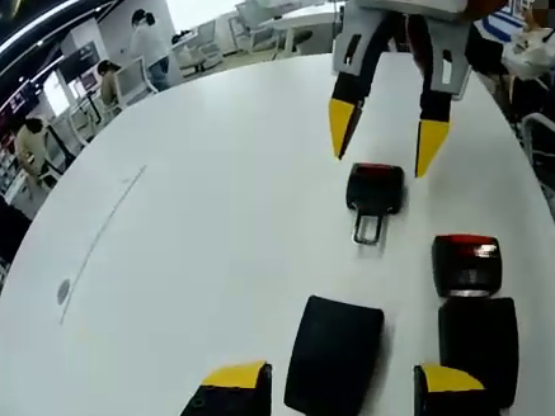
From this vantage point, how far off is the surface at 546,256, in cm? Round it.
15 cm.
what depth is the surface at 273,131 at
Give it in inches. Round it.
Roughly 15 in.
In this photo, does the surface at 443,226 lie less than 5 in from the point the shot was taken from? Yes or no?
No.
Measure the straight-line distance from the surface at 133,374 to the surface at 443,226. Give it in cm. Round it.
32 cm
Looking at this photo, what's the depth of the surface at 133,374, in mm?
It's roughly 197 mm from the lens.
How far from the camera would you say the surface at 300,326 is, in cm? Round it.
Around 16 cm.
